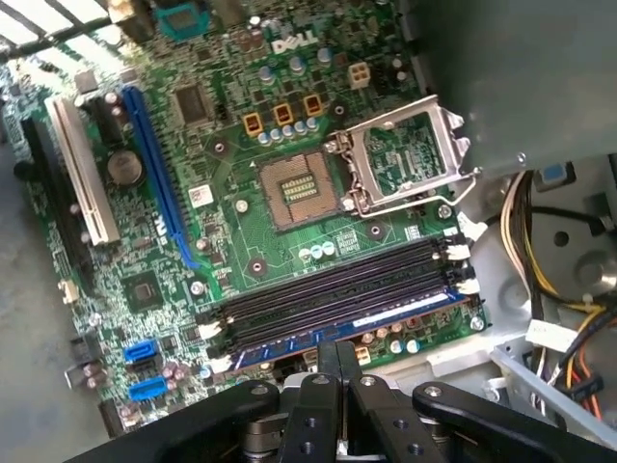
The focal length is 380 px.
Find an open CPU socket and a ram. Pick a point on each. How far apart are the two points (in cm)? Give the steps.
Open CPU socket: pixel (300, 188), depth ≈ 22.9 cm
Ram: pixel (359, 321), depth ≈ 21.2 cm
Offset in the image plane ≈ 8.3 cm
Depth offset = 22.9 − 21.2 = 1.7 cm
Total distance = √(offset in the image plane² + depth offset²) = √(8.3² + 1.7²) = 8.5 cm
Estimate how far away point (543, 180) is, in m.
0.240
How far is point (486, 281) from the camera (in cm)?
24.4
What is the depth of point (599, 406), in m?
0.222
